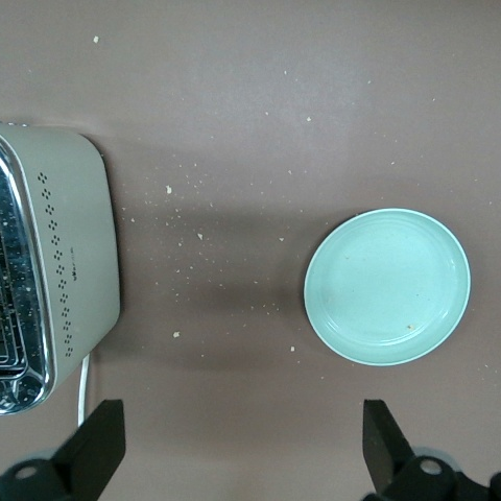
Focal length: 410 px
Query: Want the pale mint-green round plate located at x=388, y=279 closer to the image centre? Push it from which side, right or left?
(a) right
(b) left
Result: (a)
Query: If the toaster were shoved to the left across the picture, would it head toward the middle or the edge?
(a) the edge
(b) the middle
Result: (a)
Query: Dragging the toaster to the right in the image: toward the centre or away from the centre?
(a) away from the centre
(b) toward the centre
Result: (b)
